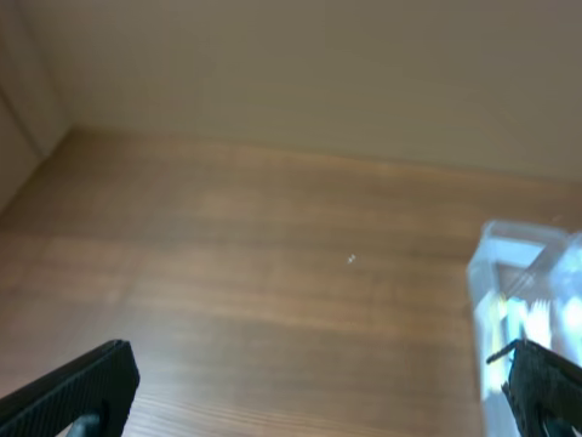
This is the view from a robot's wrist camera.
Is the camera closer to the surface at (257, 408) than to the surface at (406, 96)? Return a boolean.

true

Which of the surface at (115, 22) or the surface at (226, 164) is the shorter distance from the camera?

the surface at (115, 22)

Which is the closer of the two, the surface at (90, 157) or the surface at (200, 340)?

the surface at (200, 340)

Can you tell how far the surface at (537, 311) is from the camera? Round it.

0.58 meters

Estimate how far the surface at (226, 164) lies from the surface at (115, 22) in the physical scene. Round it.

0.29 meters

